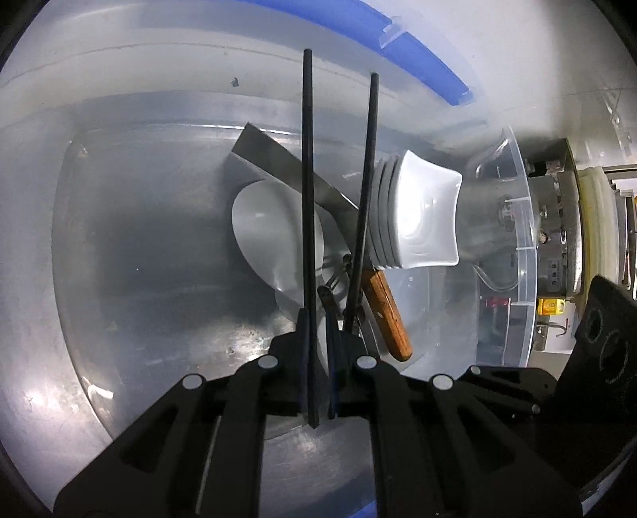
The range from the camera to pixel column 193, row 265 is 0.143 m.
Between pixel column 212, row 104 and pixel column 133, row 258, the nearer to the camera turns out to be pixel column 133, row 258.
Measured in 3D, the distance from pixel column 193, row 265 to pixel column 179, row 179 is 0.058 m.
Pixel column 179, row 179 appears at a camera distance of 0.138 m.
Measured from the camera, the farther of pixel column 124, row 158 and pixel column 251, row 386 is pixel column 124, row 158.
The depth of pixel column 366, row 371 is 0.076 m.
The real-world distance between pixel column 133, row 258 and pixel column 366, row 371 is approximately 0.143 m.
